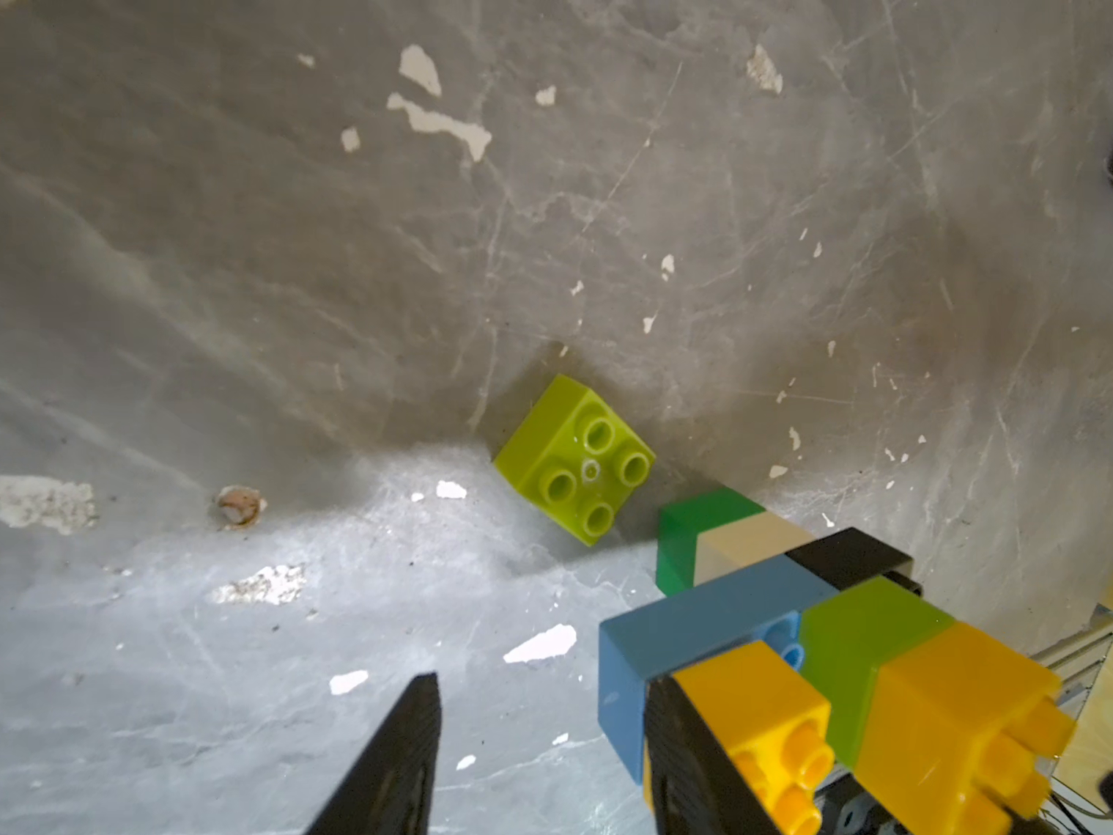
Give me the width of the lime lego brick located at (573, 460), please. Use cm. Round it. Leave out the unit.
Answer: 4
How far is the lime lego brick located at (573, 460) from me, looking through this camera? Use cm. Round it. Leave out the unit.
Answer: 13
